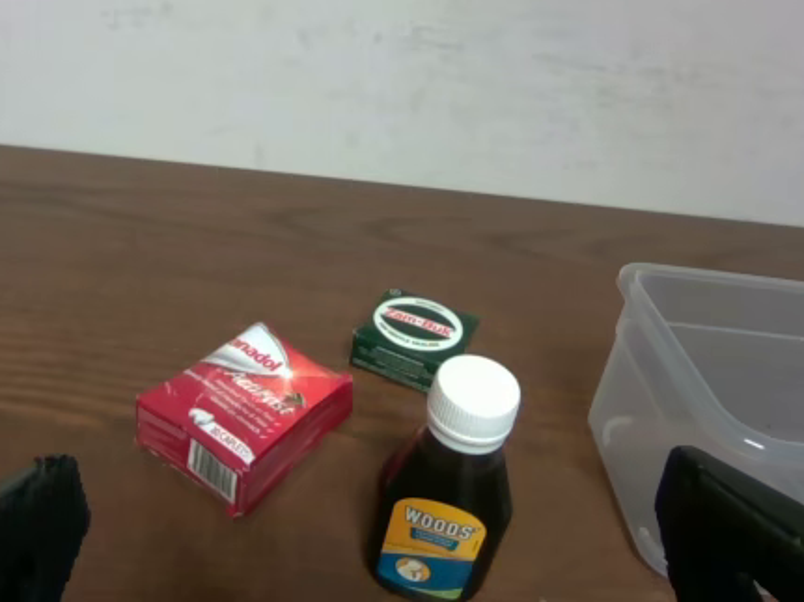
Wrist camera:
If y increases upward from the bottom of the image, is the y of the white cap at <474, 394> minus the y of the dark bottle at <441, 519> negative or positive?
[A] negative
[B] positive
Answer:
[B] positive
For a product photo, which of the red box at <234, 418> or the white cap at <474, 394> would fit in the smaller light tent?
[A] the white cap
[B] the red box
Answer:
[A] the white cap
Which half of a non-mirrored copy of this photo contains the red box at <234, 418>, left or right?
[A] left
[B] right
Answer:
[A] left
